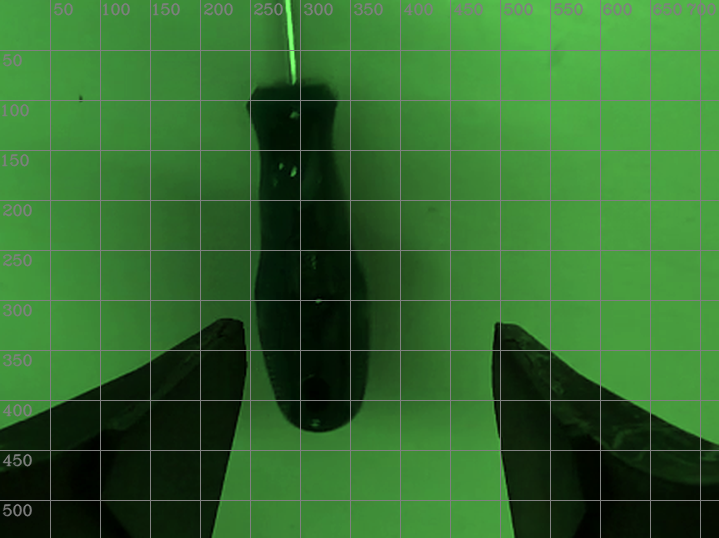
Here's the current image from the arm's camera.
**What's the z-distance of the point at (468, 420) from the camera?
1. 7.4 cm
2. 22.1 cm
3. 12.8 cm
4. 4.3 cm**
2. 22.1 cm

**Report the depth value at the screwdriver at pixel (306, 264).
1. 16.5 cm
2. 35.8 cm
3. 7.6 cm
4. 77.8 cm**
1. 16.5 cm

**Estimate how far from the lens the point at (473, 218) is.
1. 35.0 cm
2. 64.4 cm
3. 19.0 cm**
3. 19.0 cm

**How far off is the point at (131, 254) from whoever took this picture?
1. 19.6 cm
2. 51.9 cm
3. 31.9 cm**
1. 19.6 cm

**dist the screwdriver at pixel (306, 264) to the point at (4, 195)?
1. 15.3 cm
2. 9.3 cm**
2. 9.3 cm

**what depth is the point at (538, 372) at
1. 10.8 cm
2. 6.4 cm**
1. 10.8 cm

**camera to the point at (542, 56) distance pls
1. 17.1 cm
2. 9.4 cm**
1. 17.1 cm

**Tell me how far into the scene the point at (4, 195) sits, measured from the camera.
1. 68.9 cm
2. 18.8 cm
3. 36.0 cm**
2. 18.8 cm

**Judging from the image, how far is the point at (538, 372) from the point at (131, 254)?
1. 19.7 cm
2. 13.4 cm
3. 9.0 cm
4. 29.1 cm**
2. 13.4 cm

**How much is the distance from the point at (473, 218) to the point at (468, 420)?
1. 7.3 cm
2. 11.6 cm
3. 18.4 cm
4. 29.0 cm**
1. 7.3 cm

